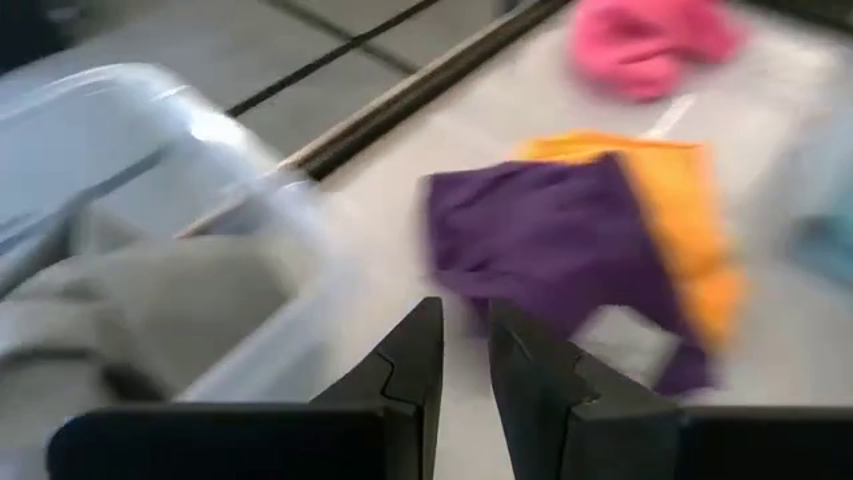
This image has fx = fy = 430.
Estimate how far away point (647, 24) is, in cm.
44.3
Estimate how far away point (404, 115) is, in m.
0.423
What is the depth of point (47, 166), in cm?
21.9
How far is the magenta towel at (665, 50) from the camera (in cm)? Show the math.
True span ~ 18.5 cm
Opposite edges: (569, 50), (735, 50)
Span in the image = 735 - 569 = 166 px
Distance from the camera = focal length * true span / span in the image = 430 * 18.5 / 166 = 47.9 cm
